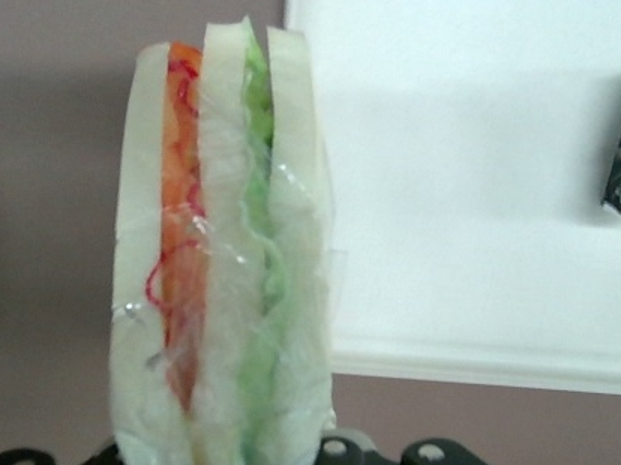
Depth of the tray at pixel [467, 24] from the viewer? ~28.0 cm
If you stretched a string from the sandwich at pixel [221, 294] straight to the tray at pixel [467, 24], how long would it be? ~22.1 cm
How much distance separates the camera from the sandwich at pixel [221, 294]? ~11.6 cm
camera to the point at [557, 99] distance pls ~29.1 cm
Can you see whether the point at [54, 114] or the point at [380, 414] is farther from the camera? the point at [380, 414]
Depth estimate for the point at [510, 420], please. ~35.3 cm
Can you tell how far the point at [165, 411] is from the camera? ~10.9 cm
